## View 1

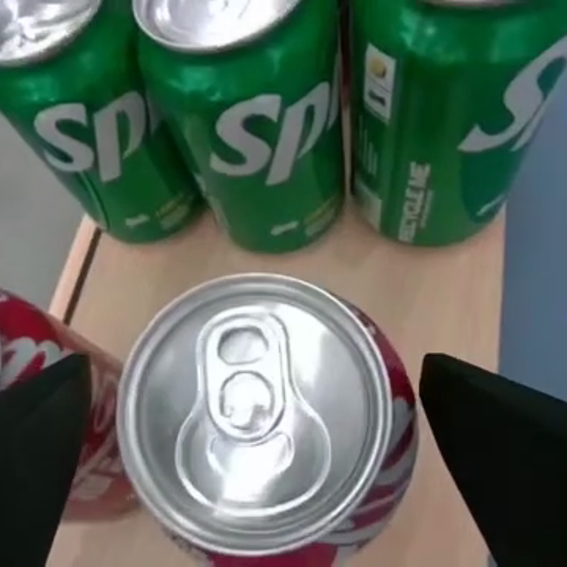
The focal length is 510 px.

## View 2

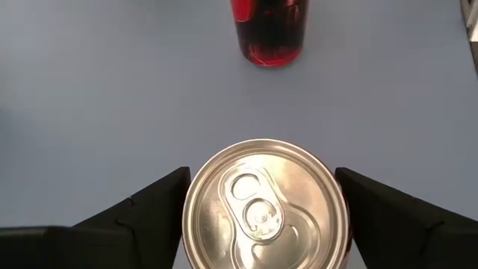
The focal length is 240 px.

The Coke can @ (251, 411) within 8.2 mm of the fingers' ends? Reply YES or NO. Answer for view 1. NO
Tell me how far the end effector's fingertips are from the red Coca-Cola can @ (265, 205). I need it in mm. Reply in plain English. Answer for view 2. The red Coca-Cola can @ (265, 205) sits 27 mm from the gripper's fingertips.
